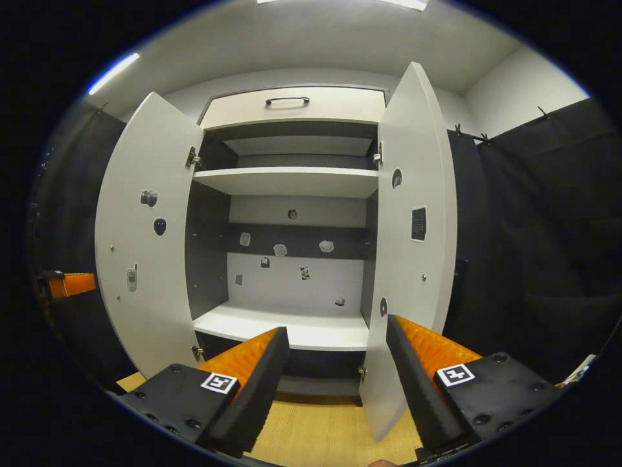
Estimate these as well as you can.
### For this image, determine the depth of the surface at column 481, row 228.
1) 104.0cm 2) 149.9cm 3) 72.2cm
3

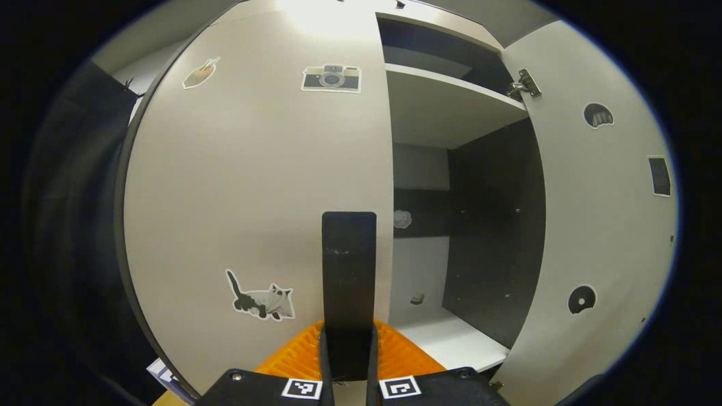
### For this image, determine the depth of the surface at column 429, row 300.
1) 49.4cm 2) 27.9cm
1

